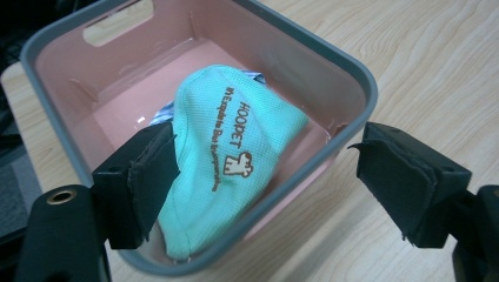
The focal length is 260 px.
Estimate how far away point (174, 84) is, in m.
0.30
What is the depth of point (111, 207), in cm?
7.2
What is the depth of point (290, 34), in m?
0.23
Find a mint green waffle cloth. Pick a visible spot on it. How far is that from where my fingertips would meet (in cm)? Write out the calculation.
Where the fingertips would meet: at (272, 145), depth ~ 11.2 cm
Mint green waffle cloth: at (238, 125), depth ~ 21.2 cm
Forward = object depth - fingertip depth = 21.2 - 11.2 = 10.0 cm
Right of the fingertips ~ -1.9 cm
Down from the fingertips ~ -1.5 cm
Total distance = sqrt(forward**2 + right**2 + down**2) = sqrt(10.0**2 + (-1.9)**2 + (-1.5)**2) = 10.3 cm
